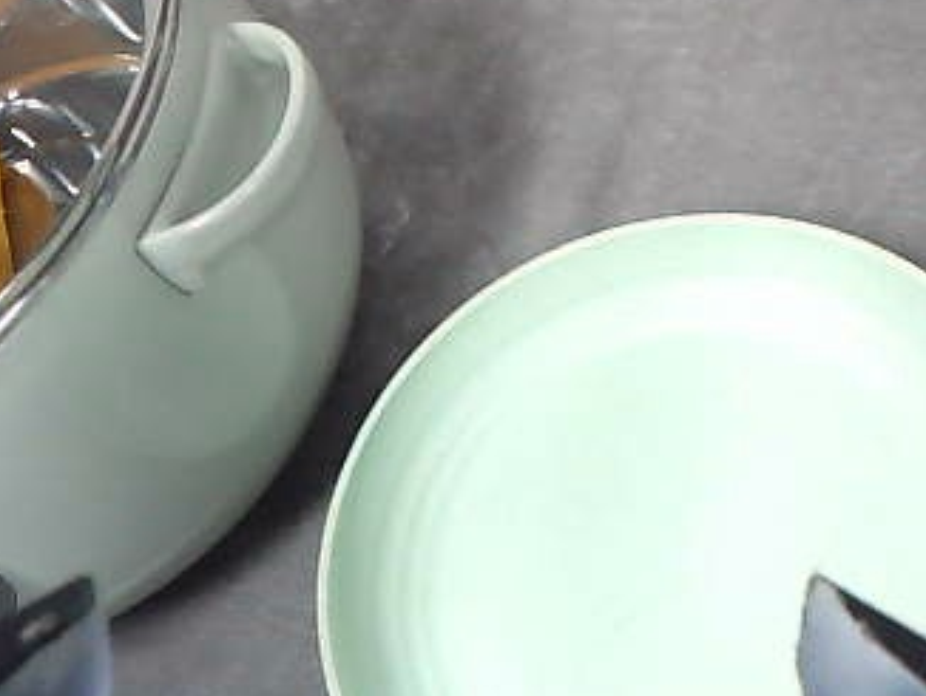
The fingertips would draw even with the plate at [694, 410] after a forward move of 22.6 centimeters.
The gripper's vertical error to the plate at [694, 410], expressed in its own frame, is 7.5 centimeters down.
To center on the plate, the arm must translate right.
